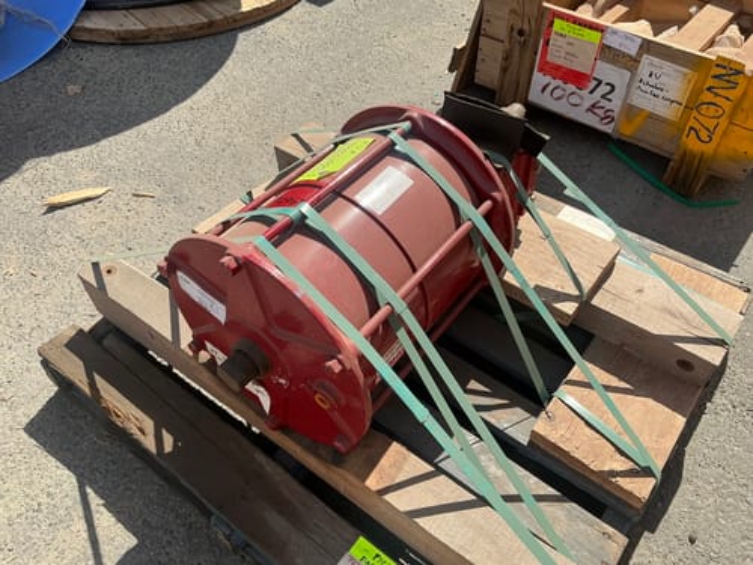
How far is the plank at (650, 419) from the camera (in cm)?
126.4
